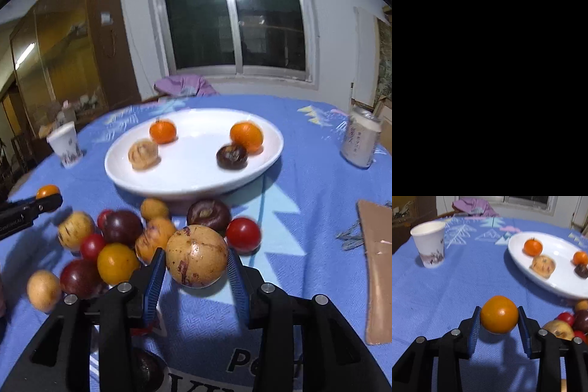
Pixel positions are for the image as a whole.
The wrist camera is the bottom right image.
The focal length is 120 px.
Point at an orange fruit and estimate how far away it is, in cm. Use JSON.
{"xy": [499, 314], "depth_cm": 10.0}
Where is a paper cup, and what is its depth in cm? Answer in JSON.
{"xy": [430, 245], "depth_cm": 18.8}
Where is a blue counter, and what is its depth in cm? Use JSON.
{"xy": [442, 288], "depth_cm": 18.7}
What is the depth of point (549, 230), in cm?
48.7
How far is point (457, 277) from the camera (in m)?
0.211
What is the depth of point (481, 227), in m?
0.409
